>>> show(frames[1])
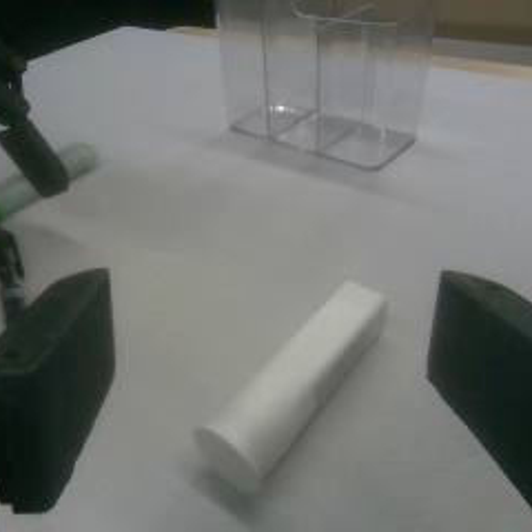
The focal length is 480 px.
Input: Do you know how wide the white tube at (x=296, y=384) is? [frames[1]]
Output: About 23 mm
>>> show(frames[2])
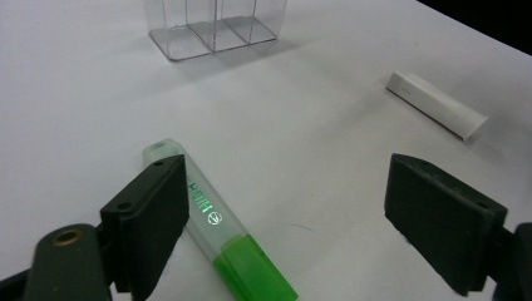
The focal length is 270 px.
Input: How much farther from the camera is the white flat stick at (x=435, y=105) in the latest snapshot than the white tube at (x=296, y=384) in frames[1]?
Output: 90 mm
